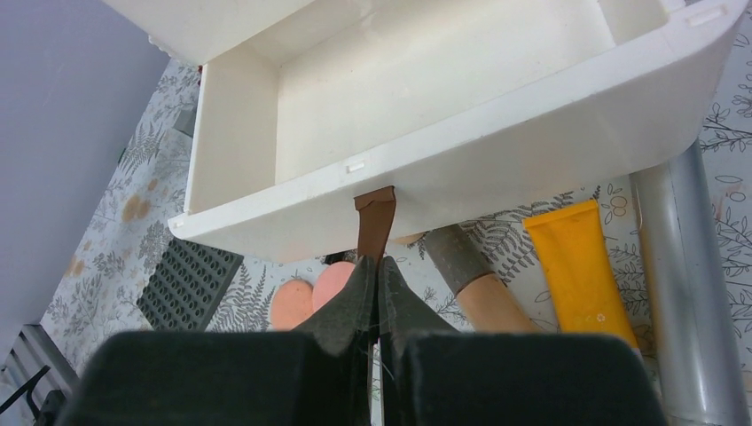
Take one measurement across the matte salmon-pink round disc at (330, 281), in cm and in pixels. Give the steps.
Real size: about 4.5 cm
Edges: (312, 300), (350, 262)
Size in pixels = sqrt((350 - 312)^2 + (300 - 262)^2) = 54 px
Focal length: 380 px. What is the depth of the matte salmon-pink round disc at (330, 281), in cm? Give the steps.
Distance from the camera = focal length * real size / size in pixels = 380 * 4.5 / 54 = 31.7 cm
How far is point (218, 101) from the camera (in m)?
0.25
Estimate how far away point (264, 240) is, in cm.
20.8
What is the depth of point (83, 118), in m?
0.65
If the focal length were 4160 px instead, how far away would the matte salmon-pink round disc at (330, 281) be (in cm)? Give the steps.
Distance from the camera = focal length * real size / size in pixels = 4160 * 4.5 / 54 = 346.7 cm
